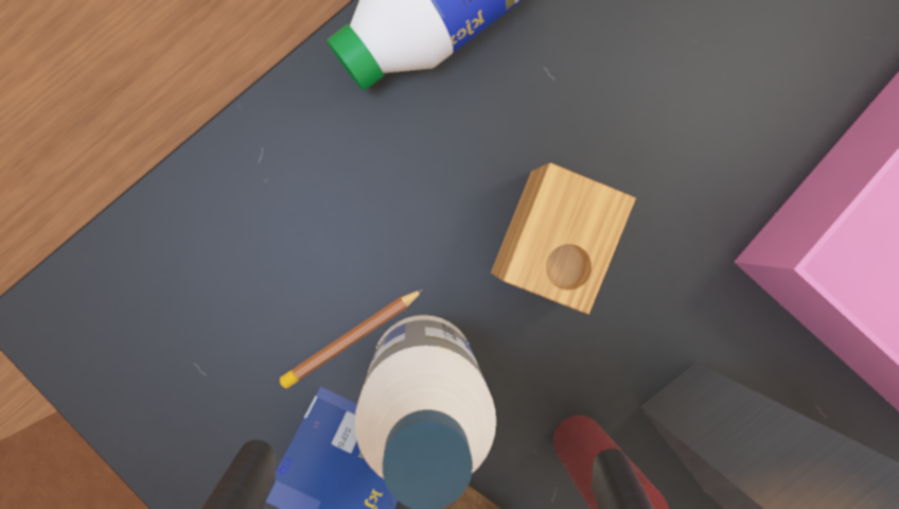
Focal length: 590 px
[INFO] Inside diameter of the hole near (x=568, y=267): 2cm
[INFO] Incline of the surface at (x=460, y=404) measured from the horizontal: 61°
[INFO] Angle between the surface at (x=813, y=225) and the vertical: 0°
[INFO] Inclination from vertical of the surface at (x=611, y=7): 90°
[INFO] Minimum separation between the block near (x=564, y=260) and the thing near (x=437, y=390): 4cm
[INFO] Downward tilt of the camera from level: 86°
